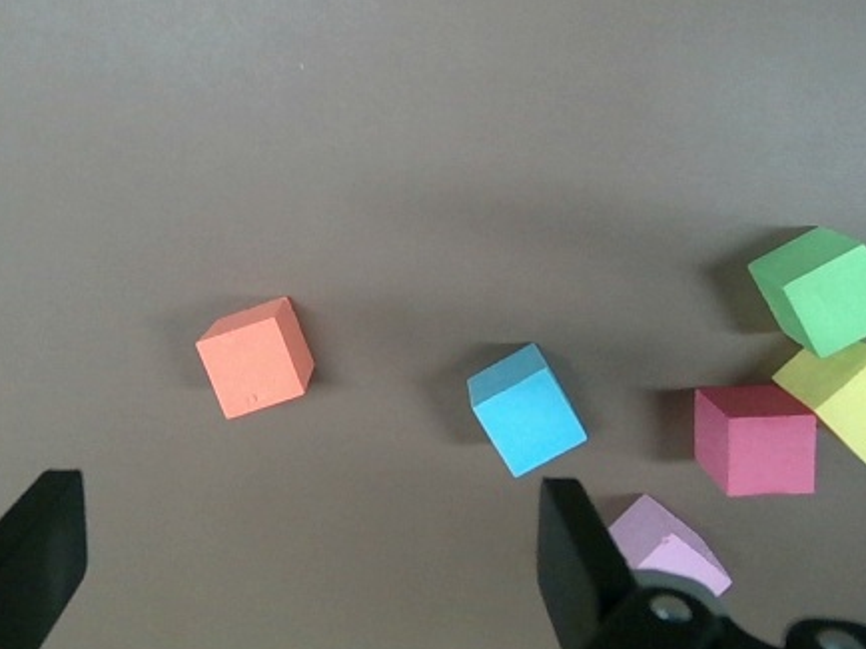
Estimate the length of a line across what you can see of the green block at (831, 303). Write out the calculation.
Physical size ≈ 8.1 cm
Edge pixels: (796, 238), (853, 343)
Apparent size = √((853 − 796)² + (343 − 238)²) = 119 px
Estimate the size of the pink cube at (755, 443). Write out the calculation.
Physical size ≈ 7.7 cm
Edge pixels: (753, 386), (757, 494)
Apparent size = √((757 − 753)² + (494 − 386)²) = 108 px
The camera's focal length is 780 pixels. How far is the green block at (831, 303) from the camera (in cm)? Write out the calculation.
Depth = focal length × physical size / apparent size = 780 × 8.1 / 119 = 53.1 cm
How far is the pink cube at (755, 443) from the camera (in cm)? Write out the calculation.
Depth = focal length × physical size / apparent size = 780 × 7.7 / 108 = 55.6 cm
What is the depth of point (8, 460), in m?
0.62
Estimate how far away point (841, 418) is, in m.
0.53
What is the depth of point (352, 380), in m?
0.60
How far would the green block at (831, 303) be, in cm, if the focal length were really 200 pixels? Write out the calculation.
Depth = focal length × physical size / apparent size = 200 × 8.1 / 119 = 13.6 cm
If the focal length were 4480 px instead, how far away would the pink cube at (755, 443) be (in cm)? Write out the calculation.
Depth = focal length × physical size / apparent size = 4480 × 7.7 / 108 = 319.4 cm
